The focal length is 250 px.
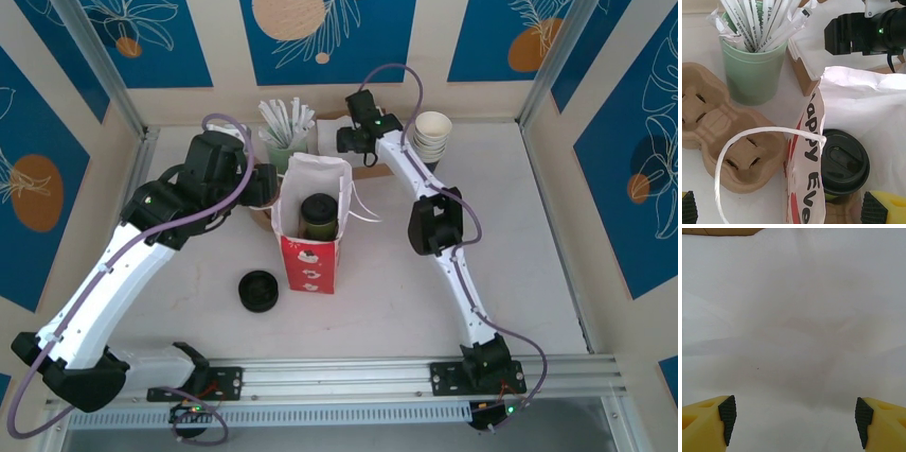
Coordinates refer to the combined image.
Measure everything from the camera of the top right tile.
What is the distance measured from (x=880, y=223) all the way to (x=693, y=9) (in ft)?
1.997

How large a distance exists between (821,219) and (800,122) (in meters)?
0.097

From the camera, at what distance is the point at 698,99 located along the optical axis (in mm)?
389

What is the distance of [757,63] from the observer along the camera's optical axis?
14.19 inches

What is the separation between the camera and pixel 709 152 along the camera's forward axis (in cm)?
33.3

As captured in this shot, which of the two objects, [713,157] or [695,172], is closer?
[713,157]

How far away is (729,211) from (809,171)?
245 millimetres

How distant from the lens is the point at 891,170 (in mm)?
319

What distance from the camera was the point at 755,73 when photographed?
0.384 metres

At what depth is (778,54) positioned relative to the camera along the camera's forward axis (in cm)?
37.1

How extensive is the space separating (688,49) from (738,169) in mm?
291

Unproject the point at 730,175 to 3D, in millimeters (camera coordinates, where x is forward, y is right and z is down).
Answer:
(327, -83, 84)

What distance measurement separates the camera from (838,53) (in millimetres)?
425

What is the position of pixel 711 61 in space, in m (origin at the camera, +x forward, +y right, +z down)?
(0.505, -0.170, -0.103)

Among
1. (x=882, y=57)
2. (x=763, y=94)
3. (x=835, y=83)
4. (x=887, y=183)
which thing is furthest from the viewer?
(x=882, y=57)

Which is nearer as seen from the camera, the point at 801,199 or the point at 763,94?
the point at 801,199

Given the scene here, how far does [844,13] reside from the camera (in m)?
0.566
